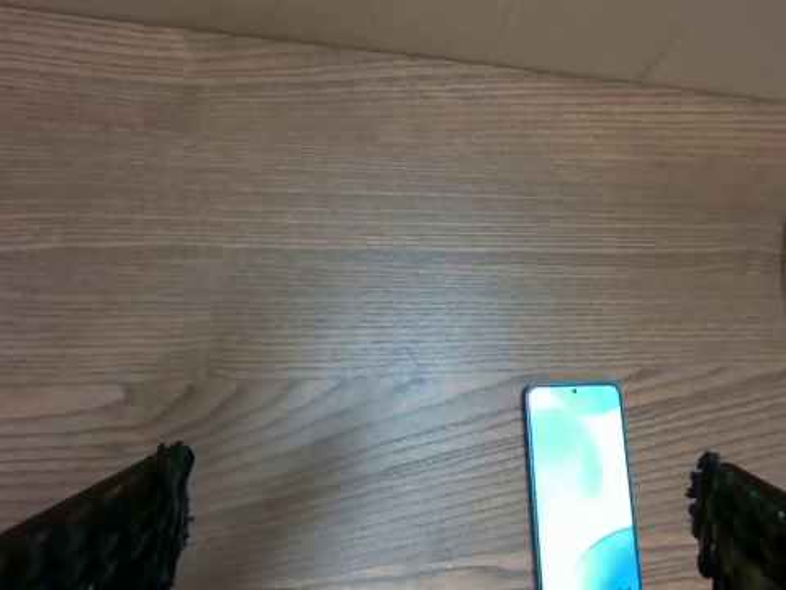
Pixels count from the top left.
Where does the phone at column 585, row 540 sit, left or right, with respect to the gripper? Should be right.
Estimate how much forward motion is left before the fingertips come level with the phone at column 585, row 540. That'd be 18.3 centimeters.
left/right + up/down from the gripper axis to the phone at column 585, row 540 It's 9.6 centimeters to the right and 23.9 centimeters down in the gripper's frame.
